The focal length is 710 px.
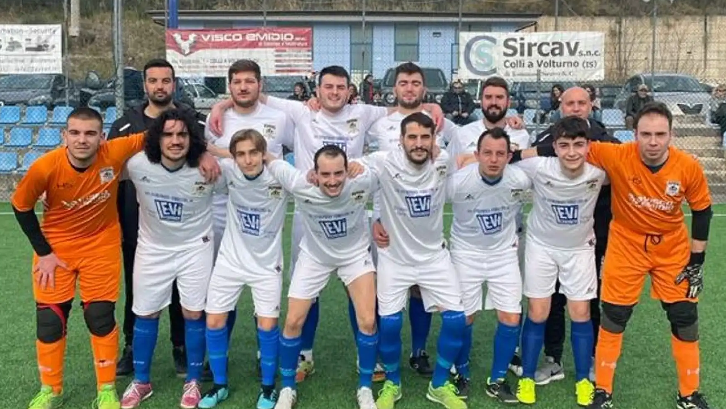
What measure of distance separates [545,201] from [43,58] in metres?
9.47

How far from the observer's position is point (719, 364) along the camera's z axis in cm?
464

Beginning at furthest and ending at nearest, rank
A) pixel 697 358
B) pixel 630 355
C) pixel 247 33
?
pixel 247 33 → pixel 630 355 → pixel 697 358

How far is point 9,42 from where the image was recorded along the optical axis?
11137 millimetres

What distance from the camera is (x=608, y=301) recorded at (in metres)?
3.98

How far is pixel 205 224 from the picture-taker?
4227 millimetres

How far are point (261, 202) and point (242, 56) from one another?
8.18m

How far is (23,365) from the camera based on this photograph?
15.4ft

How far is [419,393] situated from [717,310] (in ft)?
9.95

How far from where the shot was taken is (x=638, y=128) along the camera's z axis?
383 cm

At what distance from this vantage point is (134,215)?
4507mm

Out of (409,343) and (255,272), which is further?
(409,343)

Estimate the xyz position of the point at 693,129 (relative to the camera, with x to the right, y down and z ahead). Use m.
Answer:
(6.59, -1.49, 14.08)

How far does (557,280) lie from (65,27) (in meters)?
12.5

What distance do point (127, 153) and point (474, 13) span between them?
945 inches

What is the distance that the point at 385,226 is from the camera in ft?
13.8

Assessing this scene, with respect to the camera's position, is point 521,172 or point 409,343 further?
point 409,343

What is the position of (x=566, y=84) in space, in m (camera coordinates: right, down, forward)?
(4.44, -2.60, 15.42)

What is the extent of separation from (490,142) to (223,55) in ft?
27.8

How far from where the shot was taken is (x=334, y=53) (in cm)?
2235

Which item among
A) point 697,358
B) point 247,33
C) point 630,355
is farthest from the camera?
point 247,33

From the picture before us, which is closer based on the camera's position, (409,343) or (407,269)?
(407,269)

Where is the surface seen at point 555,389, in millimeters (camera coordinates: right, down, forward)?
(1182, 1132, 4339)
